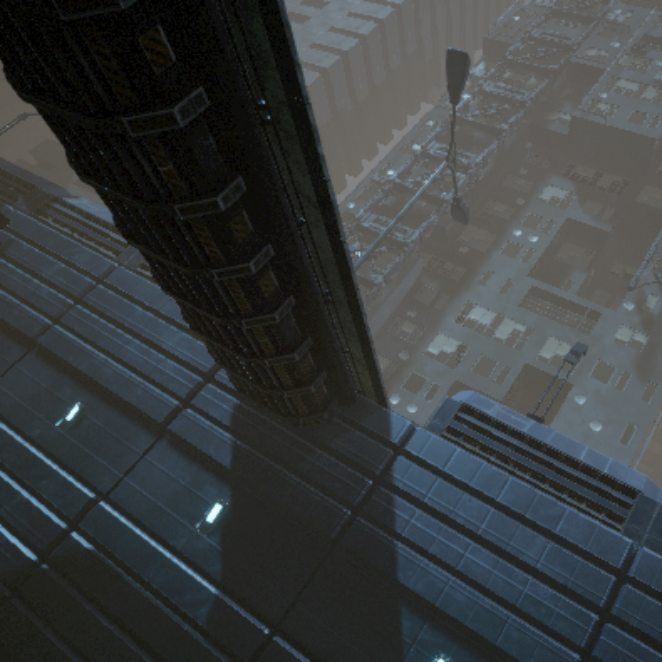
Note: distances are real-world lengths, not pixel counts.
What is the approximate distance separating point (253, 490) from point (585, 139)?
36241 mm

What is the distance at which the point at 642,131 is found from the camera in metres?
35.3

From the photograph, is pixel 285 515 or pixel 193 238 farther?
pixel 285 515

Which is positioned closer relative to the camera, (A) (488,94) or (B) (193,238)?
(B) (193,238)

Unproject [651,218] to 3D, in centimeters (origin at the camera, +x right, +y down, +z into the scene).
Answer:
(2199, -765, 3527)

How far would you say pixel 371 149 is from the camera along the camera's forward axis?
2458 inches

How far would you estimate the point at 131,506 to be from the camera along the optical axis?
1436 cm

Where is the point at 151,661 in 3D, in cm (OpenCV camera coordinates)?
(-394, 736, 1172)

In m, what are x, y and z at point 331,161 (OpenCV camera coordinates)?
(0.50, -16.70, 57.91)

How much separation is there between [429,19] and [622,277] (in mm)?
39150

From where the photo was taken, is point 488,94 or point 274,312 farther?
point 488,94

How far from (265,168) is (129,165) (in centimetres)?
185

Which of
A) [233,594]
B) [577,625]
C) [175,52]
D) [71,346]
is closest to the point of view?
[175,52]

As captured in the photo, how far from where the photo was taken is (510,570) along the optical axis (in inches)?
432

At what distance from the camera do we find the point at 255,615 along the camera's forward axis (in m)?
12.1

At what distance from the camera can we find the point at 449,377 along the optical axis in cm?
3062

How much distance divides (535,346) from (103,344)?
2298 cm

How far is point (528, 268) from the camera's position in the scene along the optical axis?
34190 millimetres

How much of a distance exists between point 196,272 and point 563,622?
32.9 feet

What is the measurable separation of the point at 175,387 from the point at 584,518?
11.6 m

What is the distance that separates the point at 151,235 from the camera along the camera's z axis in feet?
32.4

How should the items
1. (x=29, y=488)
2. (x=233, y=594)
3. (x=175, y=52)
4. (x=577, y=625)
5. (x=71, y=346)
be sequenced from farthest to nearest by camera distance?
1. (x=71, y=346)
2. (x=29, y=488)
3. (x=233, y=594)
4. (x=577, y=625)
5. (x=175, y=52)

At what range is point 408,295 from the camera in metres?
35.0
